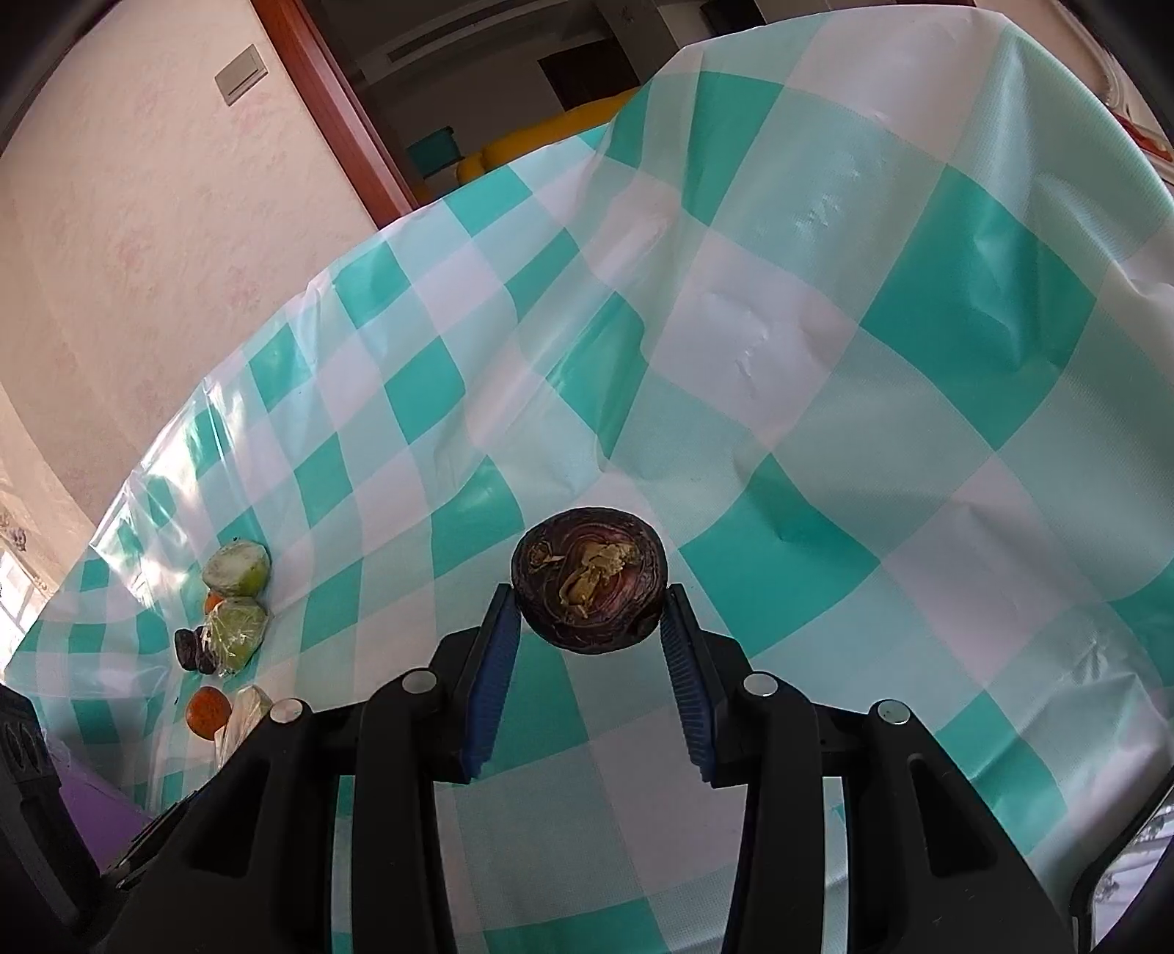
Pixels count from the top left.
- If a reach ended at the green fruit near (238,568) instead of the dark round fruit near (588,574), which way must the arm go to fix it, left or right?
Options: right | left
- right
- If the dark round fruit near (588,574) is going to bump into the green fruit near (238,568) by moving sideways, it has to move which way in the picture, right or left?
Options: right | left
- left
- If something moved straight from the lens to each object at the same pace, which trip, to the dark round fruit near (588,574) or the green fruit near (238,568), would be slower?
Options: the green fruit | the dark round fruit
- the green fruit
